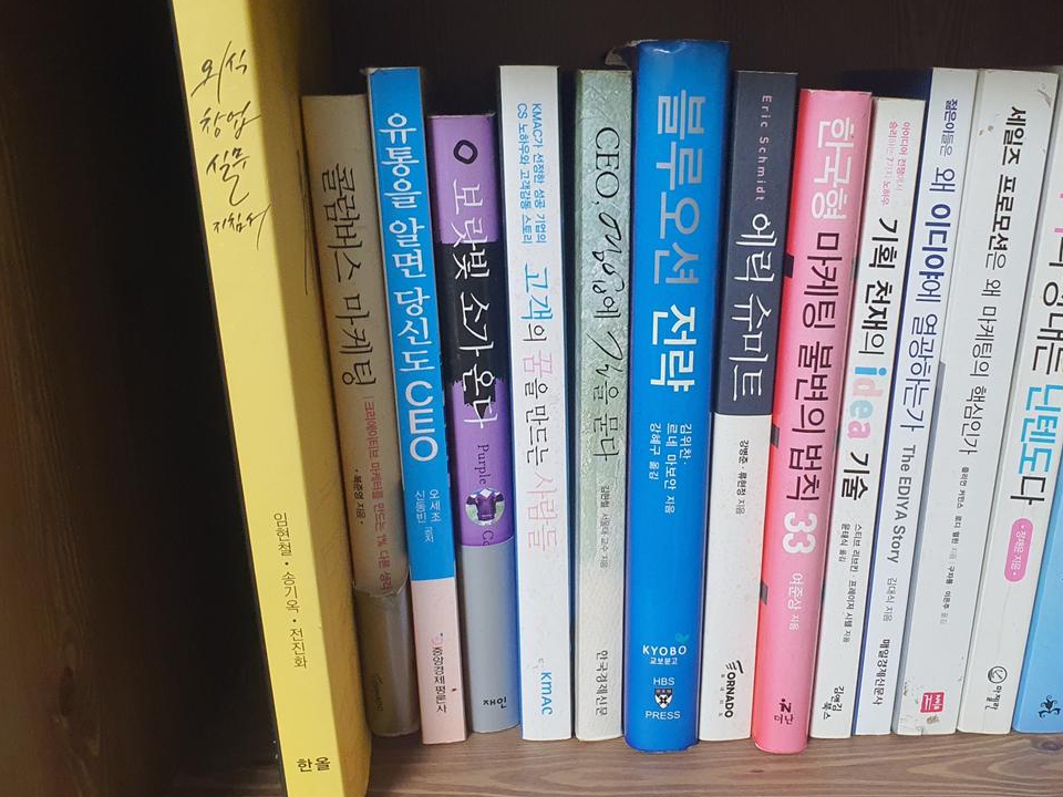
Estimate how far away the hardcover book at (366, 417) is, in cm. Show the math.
Edge pixels: (334, 96), (391, 737)
Physical size ~ 25.0 cm
Size in the image = sqrt((391 - 334)**2 + (737 - 96)**2) = 644 px
Focal length ~ 1060 px
Distance = focal length * physical size / size in the image = 1060 * 25.0 / 644 = 41.1 cm
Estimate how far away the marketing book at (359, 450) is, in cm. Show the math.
Edge pixels: (335, 97), (396, 738)
Physical size ~ 25.1 cm
Size in the image = sqrt((396 - 335)**2 + (738 - 97)**2) = 644 px
Distance = focal length * physical size / size in the image = 1060 * 25.1 / 644 = 41.3 cm
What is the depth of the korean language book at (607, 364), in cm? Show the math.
Edge pixels: (602, 68), (602, 740)
Physical size ~ 26.1 cm
Size in the image = 740 - 68 = 672 px
Distance = focal length * physical size / size in the image = 1060 * 26.1 / 672 = 41.2 cm
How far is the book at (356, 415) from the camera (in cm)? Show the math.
Edge pixels: (332, 95), (396, 736)
Physical size ~ 25.0 cm
Size in the image = sqrt((396 - 332)**2 + (736 - 95)**2) = 644 px
Distance = focal length * physical size / size in the image = 1060 * 25.0 / 644 = 41.1 cm
